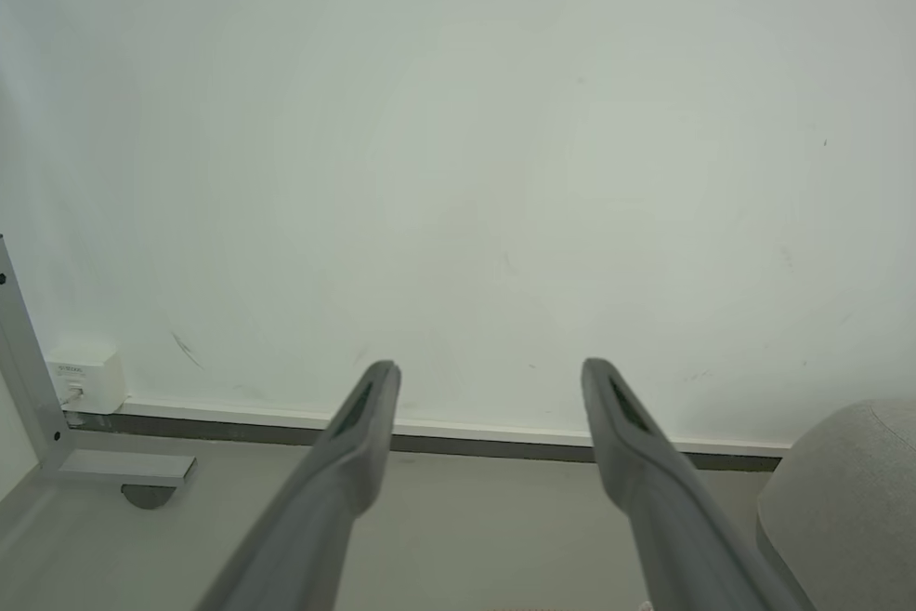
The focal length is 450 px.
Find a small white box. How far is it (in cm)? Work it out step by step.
Position in the image: (85, 366)
Opposite edges: (80, 346), (93, 412)
Size in the image = √((93 - 80)² + (412 - 346)²) = 67 px
True size ≈ 10.2 cm
Depth = focal length · true size / size in the image = 450 · 10.2 / 67 = 68.5 cm
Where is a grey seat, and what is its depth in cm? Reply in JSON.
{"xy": [914, 529], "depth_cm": 44.2}
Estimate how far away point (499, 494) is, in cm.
76.9
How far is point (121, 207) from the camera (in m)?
0.584
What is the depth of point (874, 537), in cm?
47.7
